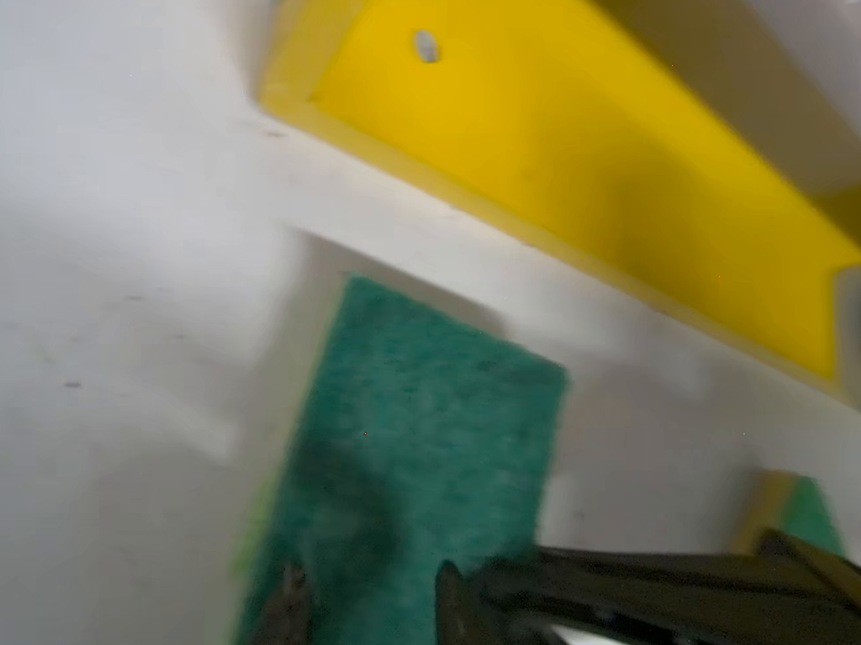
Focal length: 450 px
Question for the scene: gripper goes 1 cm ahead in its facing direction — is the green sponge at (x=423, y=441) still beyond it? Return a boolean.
true
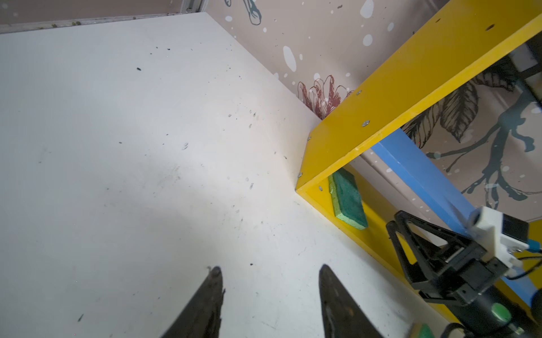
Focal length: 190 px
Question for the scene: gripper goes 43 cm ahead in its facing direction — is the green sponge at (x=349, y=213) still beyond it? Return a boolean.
false
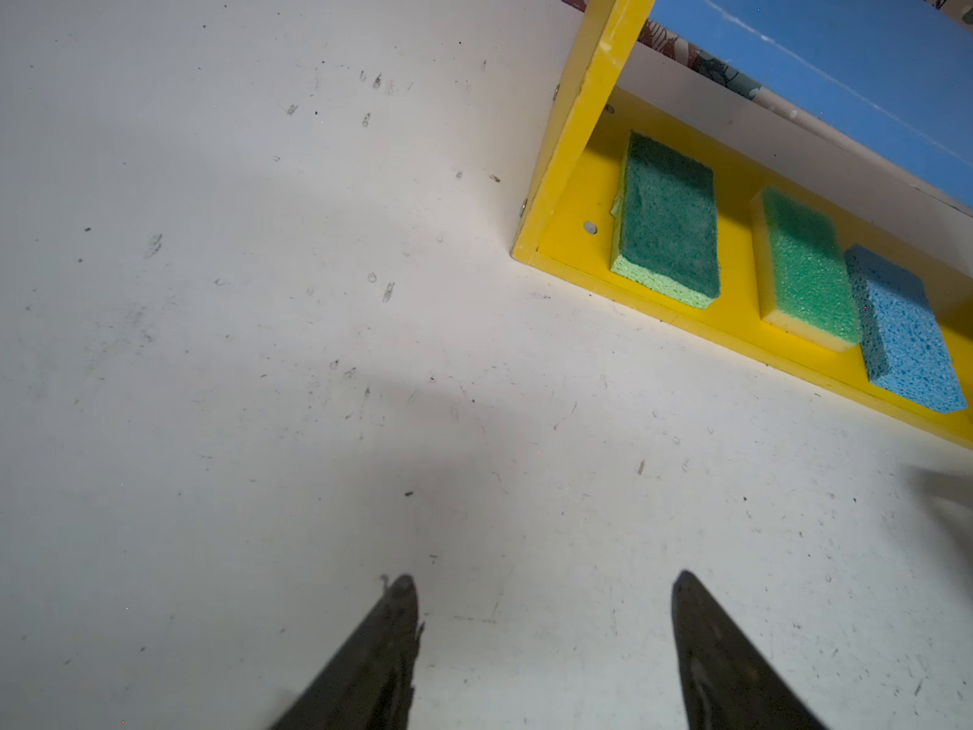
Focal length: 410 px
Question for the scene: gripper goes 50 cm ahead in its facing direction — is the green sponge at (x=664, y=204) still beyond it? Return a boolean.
false
